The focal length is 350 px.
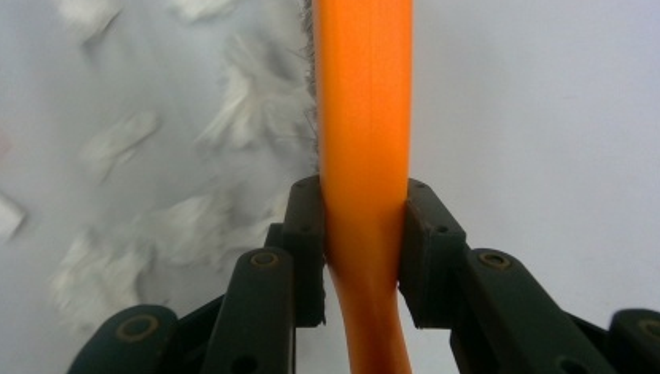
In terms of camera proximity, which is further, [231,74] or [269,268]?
[231,74]

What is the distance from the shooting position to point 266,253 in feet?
0.243

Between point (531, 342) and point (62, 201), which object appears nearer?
point (531, 342)

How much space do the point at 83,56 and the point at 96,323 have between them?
0.440 feet

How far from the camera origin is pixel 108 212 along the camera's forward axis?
0.565 feet

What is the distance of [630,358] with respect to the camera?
5.5 centimetres

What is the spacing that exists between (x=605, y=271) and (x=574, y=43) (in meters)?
0.129

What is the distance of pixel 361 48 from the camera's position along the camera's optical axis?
7.9 cm

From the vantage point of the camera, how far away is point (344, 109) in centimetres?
8.2

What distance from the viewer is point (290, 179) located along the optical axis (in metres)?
0.180

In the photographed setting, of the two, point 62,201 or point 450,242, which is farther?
point 62,201

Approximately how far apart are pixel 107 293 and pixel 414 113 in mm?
180

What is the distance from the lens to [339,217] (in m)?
0.090

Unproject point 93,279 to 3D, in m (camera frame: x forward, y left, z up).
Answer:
(0.170, 0.118, -0.046)

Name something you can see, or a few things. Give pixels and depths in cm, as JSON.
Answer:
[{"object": "brush", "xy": [361, 115], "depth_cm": 8.2}]

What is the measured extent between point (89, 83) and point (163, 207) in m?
0.072

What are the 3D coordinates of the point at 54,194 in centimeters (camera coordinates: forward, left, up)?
(17.0, 13.7, -0.4)

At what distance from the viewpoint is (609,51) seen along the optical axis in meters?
0.195
